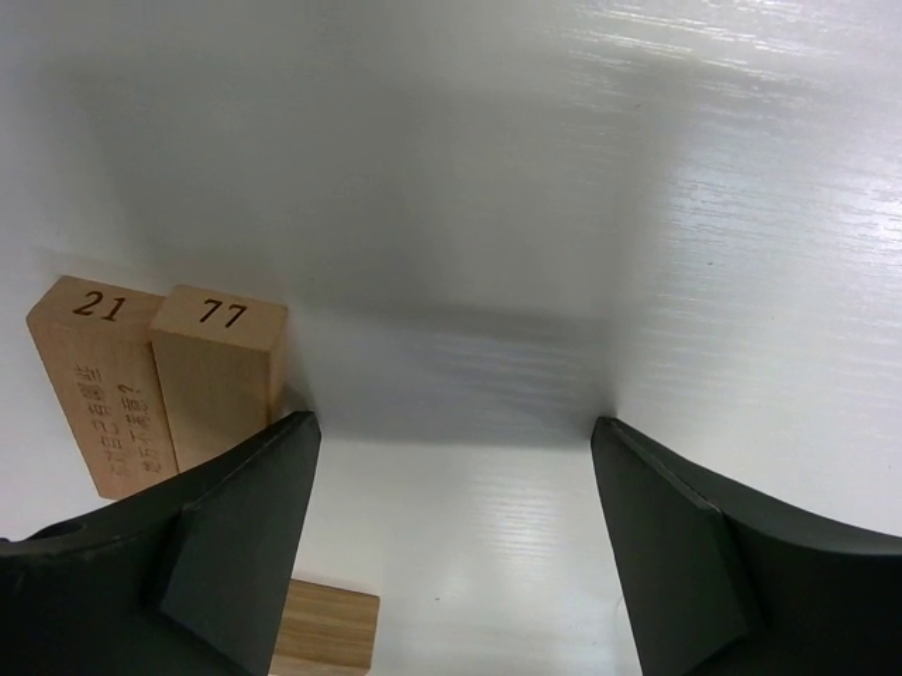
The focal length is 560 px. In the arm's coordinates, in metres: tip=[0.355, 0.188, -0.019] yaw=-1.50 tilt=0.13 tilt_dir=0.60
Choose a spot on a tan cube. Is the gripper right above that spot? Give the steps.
Tan cube: at (89, 327)
Where the gripper would land: (450, 425)
Offset right in the picture ≈ -0.071 m
Offset up in the picture ≈ 0.044 m
Picture right, in the arm's axes = (cos(yaw), sin(yaw)) = (cos(-1.50), sin(-1.50)) = (0.071, -0.997)
Picture up, in the arm's axes = (-sin(yaw), cos(yaw)) = (0.997, 0.071)
Move = offset right · picture right + offset up · picture up = -0.071 · (0.071, -0.997) + 0.044 · (0.997, 0.071) = (0.039, 0.074) m
Goal = tip + move = (0.355, 0.188) + (0.039, 0.074) = (0.394, 0.262) m
Length of the move = √(0.039² + 0.074²) = 0.084 m
Lined up (within 0.02 m)? 0.084 ≥ 0.02, so no
